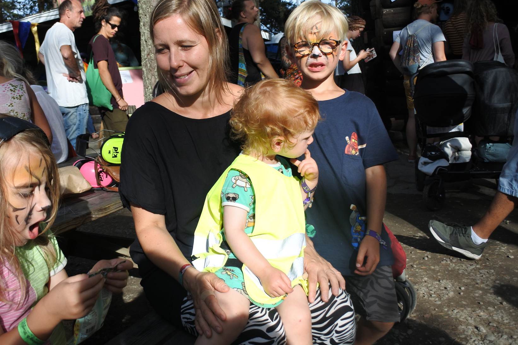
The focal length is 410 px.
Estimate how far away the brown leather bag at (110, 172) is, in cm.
257.0
